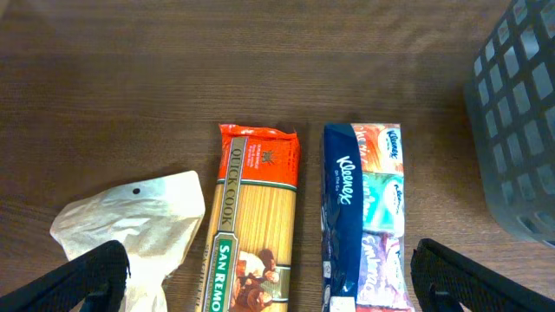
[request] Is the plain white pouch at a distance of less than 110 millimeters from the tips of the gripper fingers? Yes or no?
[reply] No
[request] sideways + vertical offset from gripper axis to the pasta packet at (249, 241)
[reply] Left 26 millimeters, then down 115 millimeters
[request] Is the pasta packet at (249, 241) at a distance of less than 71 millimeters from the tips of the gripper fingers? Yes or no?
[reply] No
